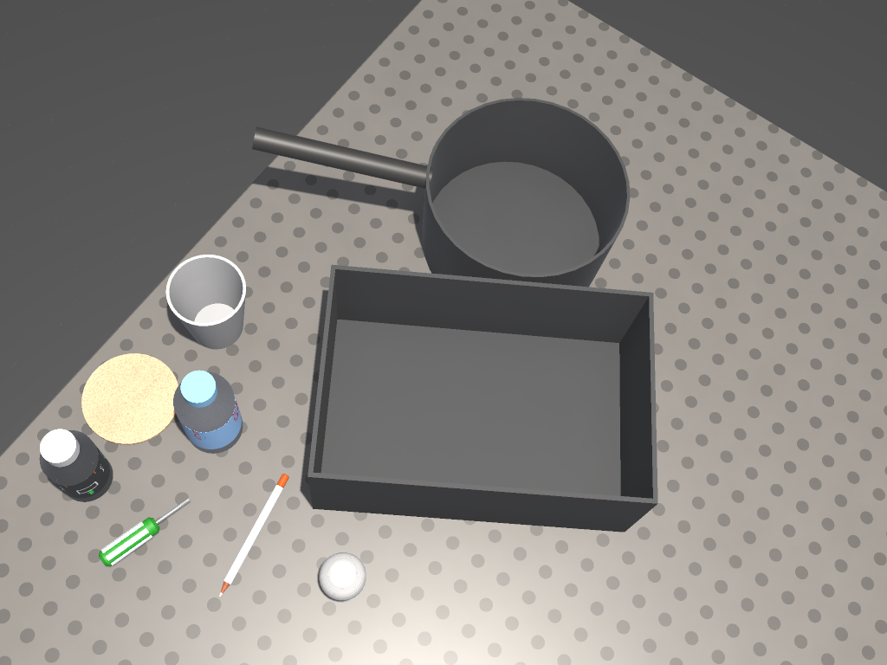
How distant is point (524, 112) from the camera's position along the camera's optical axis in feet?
3.489

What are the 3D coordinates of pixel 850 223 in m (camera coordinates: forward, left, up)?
(1.156, -0.452, 0.121)

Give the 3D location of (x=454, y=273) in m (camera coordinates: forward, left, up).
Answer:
(1.029, -0.011, 0.059)

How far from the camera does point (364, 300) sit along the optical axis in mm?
1012

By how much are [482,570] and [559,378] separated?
8.21 inches

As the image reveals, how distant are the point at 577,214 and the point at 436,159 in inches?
7.19

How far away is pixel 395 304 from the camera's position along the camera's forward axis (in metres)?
1.018

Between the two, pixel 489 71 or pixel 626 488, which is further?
pixel 489 71

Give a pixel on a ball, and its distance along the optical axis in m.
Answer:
(342, 576), 0.924 m

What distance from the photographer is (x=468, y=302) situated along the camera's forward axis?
3.294 feet

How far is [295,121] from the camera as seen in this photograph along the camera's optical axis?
6.990 feet

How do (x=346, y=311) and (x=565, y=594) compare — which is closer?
(x=565, y=594)

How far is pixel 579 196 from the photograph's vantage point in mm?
1138

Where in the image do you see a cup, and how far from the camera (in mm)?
(209, 299), 1045 mm

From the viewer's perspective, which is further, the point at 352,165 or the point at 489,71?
the point at 489,71

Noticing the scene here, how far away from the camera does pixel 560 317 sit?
102.4 cm

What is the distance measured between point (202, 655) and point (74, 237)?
4.140 ft

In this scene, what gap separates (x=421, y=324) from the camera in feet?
3.477

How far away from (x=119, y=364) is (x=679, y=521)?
22.41 inches
